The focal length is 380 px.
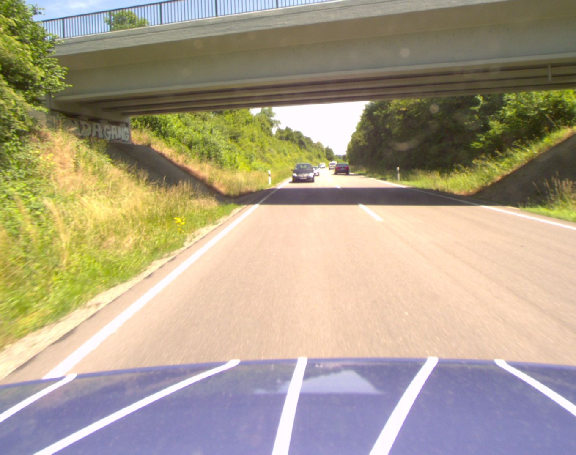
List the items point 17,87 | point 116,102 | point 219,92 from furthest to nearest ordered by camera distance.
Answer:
point 116,102
point 219,92
point 17,87

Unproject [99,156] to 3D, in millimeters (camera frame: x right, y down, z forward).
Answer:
(-8205, -3143, 16856)

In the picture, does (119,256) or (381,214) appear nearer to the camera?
(119,256)

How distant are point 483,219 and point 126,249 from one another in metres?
8.68

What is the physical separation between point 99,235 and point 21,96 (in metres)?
7.29

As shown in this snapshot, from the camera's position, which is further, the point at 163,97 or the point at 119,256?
the point at 163,97

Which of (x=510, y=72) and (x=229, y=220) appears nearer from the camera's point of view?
(x=229, y=220)

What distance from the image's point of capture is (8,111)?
980 centimetres

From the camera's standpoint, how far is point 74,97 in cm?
1784

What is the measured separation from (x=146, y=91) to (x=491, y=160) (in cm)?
2117

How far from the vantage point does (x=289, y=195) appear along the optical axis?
1919cm

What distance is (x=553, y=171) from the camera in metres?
17.2

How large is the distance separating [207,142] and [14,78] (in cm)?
1992

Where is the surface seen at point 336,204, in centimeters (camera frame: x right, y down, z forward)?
(190, -95, 1491)

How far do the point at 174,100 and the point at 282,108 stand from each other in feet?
20.9

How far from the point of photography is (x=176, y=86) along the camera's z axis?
16.2 metres

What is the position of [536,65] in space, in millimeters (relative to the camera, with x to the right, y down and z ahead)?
(8517, -5497, 12161)

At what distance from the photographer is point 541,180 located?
17322 millimetres

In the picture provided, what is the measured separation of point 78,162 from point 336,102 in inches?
511

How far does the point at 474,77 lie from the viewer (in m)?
14.4

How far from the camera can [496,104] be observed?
2478cm

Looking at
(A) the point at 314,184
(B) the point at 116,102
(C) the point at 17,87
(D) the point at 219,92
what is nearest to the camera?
(C) the point at 17,87

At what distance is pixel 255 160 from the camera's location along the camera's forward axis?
51740 mm
